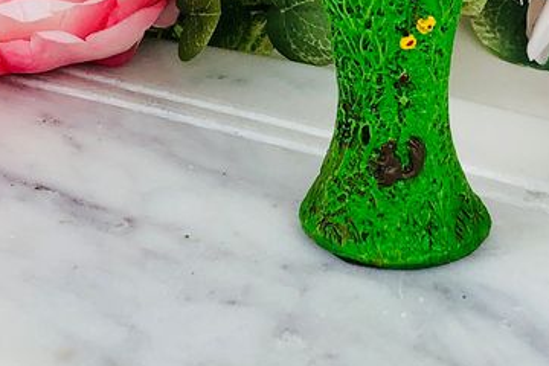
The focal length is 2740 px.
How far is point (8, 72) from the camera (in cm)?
76.0
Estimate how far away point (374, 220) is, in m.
0.671
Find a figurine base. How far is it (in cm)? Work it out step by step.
Pixel: (395, 218)
Opposite edges: (299, 212), (490, 224)
Apparent size = √((490 - 299)² + (224 - 212)²) = 191 px
True size ≈ 4.7 cm
Distance = focal length · true size / apparent size = 2740 · 4.7 / 191 = 67.4 cm
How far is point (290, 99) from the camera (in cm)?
75.1
